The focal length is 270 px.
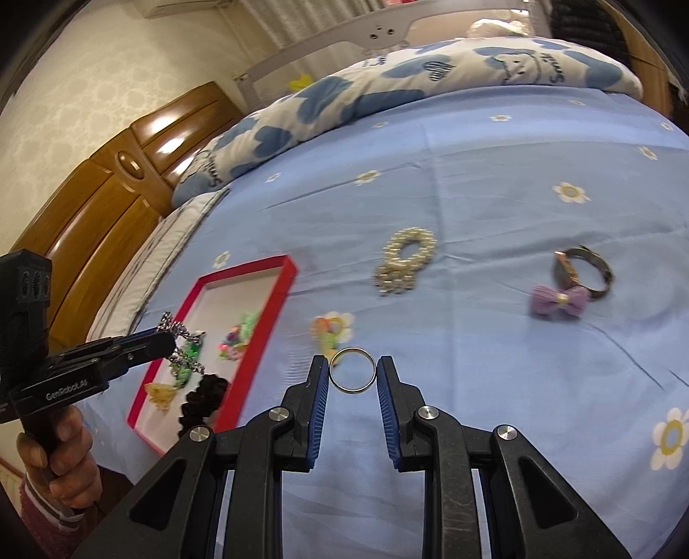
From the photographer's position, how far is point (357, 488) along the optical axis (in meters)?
0.151

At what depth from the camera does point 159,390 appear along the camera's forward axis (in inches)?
10.55

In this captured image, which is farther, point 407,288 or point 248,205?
point 248,205

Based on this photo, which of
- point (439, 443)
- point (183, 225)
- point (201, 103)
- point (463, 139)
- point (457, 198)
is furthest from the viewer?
point (201, 103)

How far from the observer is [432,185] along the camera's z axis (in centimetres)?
34.5

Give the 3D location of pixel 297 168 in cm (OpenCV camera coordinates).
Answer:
(-13.8, -33.4, 63.0)

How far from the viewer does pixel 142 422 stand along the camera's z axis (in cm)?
27.2

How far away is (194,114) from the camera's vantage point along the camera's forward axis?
3.485 feet

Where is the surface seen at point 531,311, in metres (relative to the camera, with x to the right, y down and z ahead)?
(0.151, 0.013, 0.183)

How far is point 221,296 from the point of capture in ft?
1.297

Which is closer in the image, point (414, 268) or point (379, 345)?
point (379, 345)

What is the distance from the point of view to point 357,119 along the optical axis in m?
0.724

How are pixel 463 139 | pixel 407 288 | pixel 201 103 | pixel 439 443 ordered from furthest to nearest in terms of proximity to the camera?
pixel 201 103 → pixel 463 139 → pixel 407 288 → pixel 439 443

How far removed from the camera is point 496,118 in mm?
419

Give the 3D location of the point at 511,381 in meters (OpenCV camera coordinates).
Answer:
(0.115, 0.062, 0.158)

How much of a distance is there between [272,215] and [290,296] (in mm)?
255

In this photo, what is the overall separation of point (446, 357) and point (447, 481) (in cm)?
15.6

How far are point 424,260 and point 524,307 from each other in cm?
11.2

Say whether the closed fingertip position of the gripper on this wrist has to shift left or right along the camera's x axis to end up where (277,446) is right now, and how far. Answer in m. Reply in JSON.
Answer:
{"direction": "left", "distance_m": 0.022}

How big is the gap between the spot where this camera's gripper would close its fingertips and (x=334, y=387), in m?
0.097

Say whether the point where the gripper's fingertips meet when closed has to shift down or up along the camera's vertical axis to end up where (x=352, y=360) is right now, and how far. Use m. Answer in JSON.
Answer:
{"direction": "down", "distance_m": 0.021}

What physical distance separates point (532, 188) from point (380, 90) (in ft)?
2.024

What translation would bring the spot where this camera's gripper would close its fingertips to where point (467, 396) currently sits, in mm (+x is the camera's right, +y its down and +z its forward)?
(82, 35, 37)

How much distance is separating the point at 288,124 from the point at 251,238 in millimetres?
534

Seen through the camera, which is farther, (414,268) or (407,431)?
(414,268)

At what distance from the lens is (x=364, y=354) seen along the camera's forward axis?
0.228 meters

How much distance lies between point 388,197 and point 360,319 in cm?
20.7
